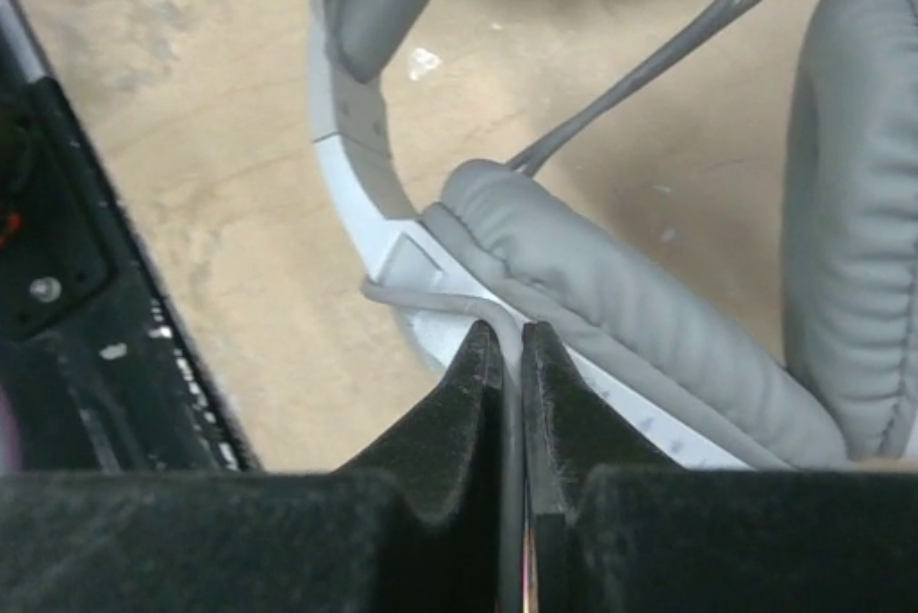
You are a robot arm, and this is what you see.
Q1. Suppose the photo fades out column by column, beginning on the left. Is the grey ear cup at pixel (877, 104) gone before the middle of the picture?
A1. No.

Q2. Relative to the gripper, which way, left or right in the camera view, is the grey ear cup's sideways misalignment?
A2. Right.

